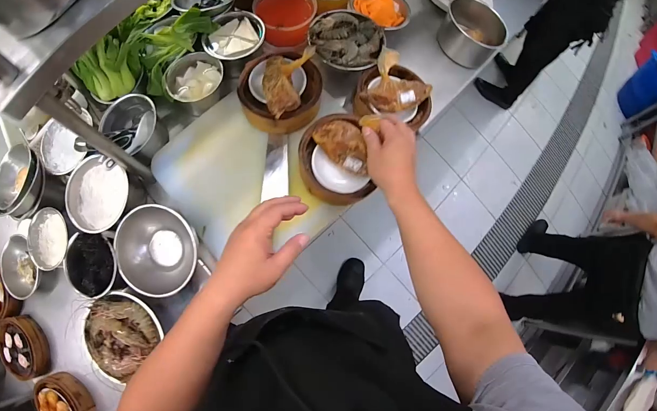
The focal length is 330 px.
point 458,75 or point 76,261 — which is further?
point 458,75

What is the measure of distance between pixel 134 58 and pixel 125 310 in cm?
52.1

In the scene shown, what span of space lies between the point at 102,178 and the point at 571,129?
2.579 metres

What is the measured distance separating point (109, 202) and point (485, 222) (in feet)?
5.456

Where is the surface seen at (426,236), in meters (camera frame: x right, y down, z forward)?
(0.137, 0.044, 0.447)

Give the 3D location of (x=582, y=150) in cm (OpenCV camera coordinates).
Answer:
(182.4, -36.1, 181.8)

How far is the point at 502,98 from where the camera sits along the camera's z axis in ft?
5.664

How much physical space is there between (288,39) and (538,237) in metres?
1.714

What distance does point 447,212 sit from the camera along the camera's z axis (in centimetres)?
164.0

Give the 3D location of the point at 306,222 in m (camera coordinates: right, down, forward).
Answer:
(-0.044, 0.034, 0.655)

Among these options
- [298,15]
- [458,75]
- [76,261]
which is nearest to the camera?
[76,261]

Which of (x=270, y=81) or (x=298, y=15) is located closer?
(x=270, y=81)

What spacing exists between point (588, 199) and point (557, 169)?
0.339 metres

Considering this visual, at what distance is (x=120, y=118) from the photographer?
57.6cm

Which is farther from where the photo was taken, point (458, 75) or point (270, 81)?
point (458, 75)

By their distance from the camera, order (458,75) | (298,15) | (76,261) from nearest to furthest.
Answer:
1. (76,261)
2. (298,15)
3. (458,75)

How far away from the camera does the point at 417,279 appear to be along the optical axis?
460 millimetres

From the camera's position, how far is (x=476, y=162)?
1693 millimetres

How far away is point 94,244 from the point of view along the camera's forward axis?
0.524 m

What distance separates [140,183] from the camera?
2.082ft

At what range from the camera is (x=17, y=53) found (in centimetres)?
20.8

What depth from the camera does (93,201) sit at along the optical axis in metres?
0.583

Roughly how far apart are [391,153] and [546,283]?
1.652m
